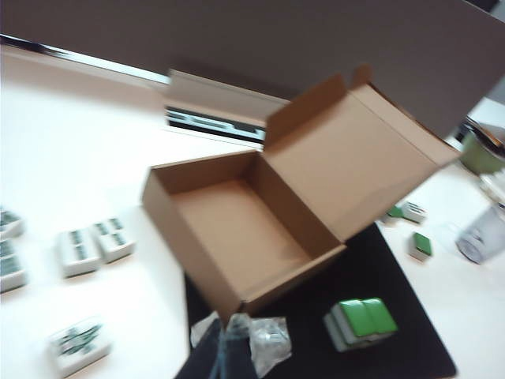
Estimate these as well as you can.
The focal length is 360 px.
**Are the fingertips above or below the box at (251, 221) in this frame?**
below

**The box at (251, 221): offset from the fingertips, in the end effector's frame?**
0.6cm to the left, 21.3cm down, 37.0cm forward

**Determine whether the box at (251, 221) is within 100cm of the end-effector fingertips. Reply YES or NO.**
YES

